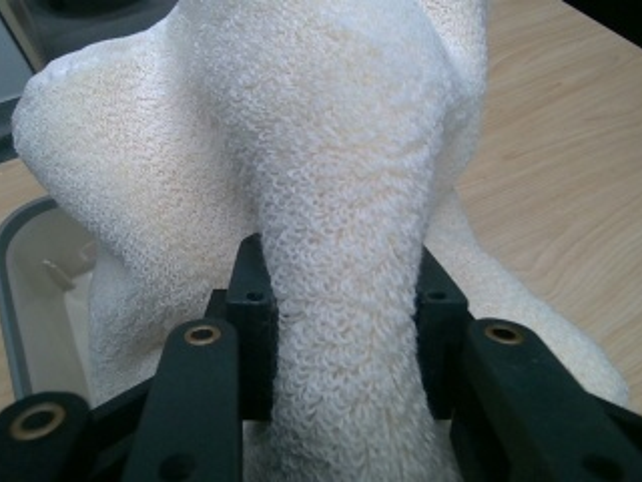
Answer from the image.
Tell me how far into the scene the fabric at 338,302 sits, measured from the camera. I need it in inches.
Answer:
3.1
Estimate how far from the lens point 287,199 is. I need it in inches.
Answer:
3.4
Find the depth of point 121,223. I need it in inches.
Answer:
4.4
